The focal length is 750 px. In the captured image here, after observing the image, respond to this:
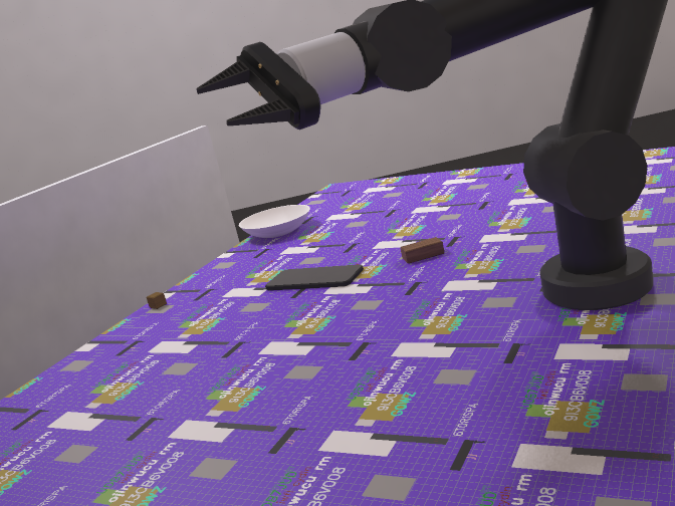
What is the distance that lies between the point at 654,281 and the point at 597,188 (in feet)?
0.538

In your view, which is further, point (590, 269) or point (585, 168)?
point (590, 269)

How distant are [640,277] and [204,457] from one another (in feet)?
1.714

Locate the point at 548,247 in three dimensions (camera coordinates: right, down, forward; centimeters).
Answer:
(30.8, -0.8, 108.9)

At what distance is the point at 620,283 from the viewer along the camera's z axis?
0.847 meters

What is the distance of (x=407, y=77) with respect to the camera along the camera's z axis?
83.5 cm

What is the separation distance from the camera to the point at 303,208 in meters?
1.524

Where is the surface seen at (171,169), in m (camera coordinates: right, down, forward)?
(-0.401, -0.202, 1.804)

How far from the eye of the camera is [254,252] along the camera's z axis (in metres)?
1.404

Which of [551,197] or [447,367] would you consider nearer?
[447,367]

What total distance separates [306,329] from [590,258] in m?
0.372

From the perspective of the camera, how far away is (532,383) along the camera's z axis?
74.3 cm

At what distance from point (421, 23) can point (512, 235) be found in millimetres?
455

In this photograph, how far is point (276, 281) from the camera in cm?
118.9

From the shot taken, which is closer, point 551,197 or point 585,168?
point 585,168

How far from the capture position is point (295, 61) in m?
0.783

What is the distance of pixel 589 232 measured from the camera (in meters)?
0.858

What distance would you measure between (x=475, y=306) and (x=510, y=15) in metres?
0.353

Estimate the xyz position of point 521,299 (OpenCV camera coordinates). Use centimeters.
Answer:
(23.1, 5.9, 93.7)

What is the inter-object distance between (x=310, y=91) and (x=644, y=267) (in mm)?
435

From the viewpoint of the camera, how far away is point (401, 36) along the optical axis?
0.822 meters
